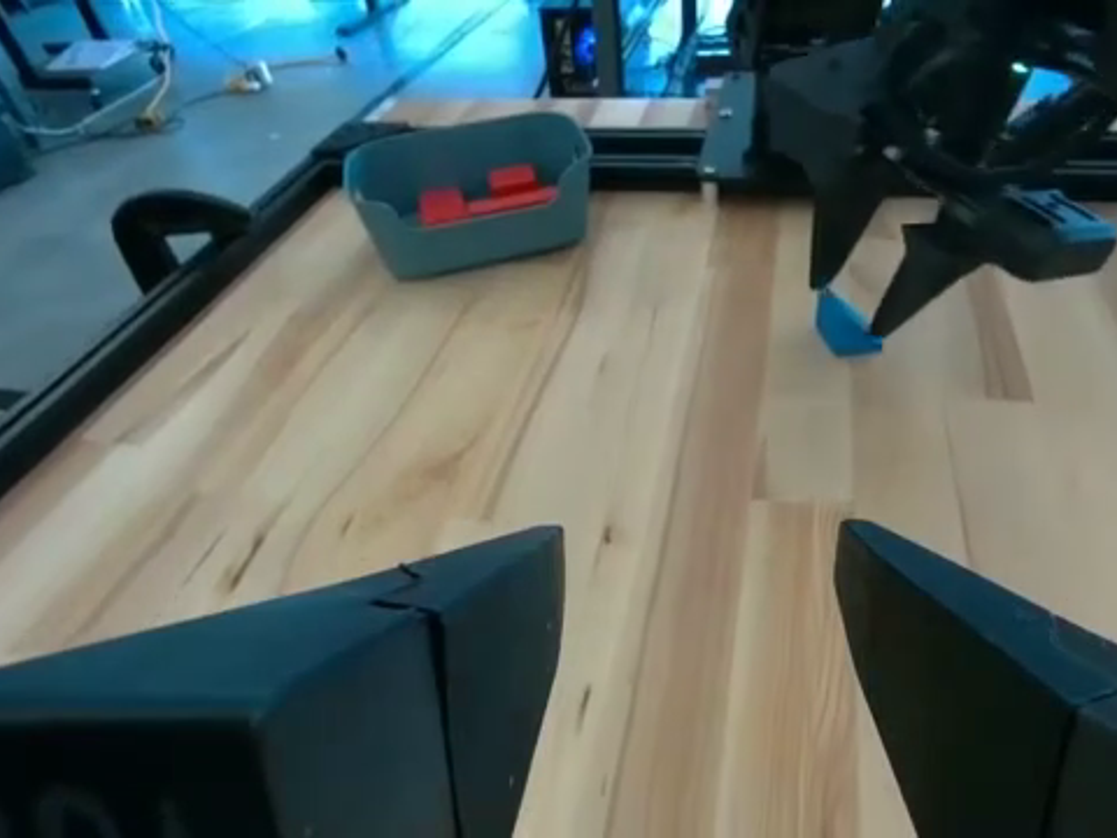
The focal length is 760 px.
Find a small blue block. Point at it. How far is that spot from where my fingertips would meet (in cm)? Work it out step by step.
Where the fingertips would meet: pixel (699, 558), depth ≈ 11.0 cm
Small blue block: pixel (841, 324), depth ≈ 40.2 cm
Forward = object depth - fingertip depth = 40.2 - 11.0 = 29.2 cm
Right of the fingertips ≈ 10.3 cm
Down from the fingertips ≈ -7.3 cm
Total distance = √(forward² + right² + down²) = √(29.2² + 10.3² + (-7.3)²) = 31.8 cm
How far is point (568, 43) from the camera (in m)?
2.322
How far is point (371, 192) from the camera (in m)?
0.509
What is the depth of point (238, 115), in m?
3.137
